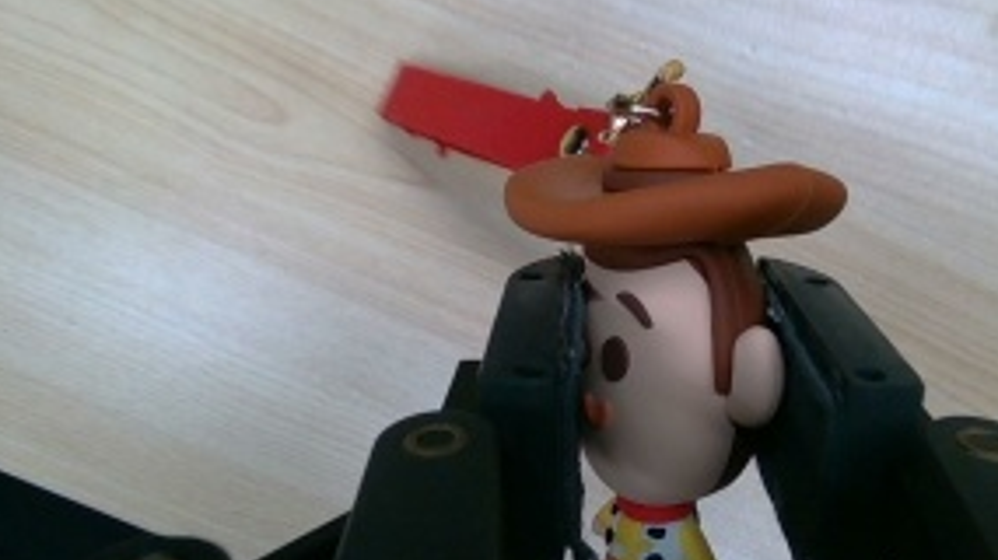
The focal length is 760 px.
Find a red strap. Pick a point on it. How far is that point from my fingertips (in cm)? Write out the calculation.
Where the fingertips would meet: at (664, 337), depth ≈ 11.2 cm
Red strap: at (477, 120), depth ≈ 21.2 cm
Forward = object depth - fingertip depth = 21.2 - 11.2 = 10.0 cm
Right of the fingertips ≈ -4.4 cm
Down from the fingertips ≈ -5.5 cm
Distance = √(forward² + right² + down²) = √(10.0² + (-4.4)² + (-5.5)²) = 12.2 cm
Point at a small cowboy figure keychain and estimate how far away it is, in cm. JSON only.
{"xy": [660, 211], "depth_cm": 8.9}
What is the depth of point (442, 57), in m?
0.227
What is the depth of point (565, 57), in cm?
22.7
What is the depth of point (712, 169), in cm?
9.4
